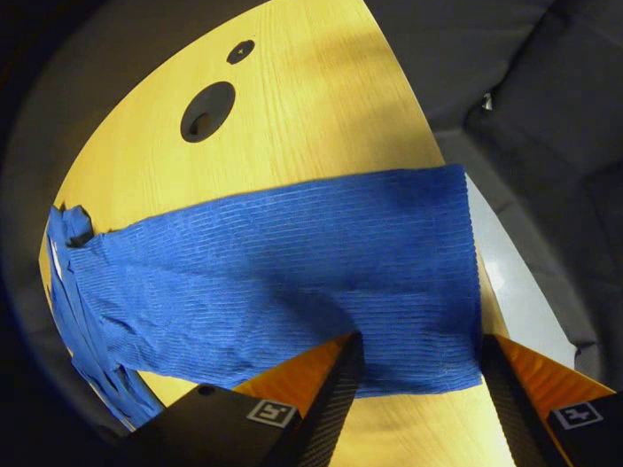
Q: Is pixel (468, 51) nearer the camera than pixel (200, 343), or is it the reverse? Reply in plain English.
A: Pixel (200, 343), it seems.
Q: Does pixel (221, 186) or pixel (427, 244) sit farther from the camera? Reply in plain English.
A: Pixel (221, 186) lies farther out.
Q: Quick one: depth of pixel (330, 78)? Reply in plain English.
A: About 6.1 in.
